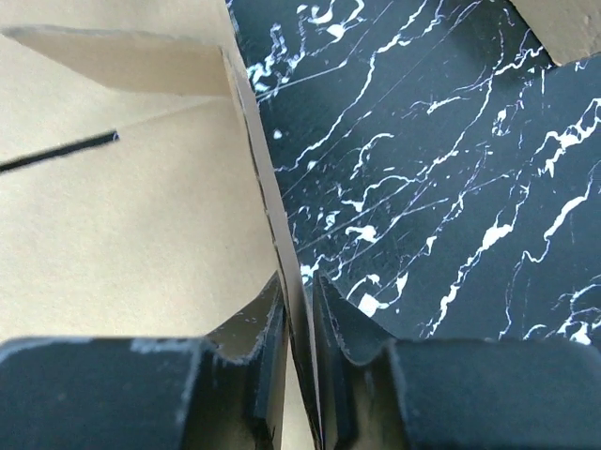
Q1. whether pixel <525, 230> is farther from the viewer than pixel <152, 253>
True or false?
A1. true

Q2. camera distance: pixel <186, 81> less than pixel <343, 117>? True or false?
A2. true

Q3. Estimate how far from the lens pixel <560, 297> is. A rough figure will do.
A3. 28 cm

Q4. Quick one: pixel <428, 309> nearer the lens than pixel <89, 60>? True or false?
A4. false

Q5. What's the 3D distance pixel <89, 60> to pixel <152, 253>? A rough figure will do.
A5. 10 cm

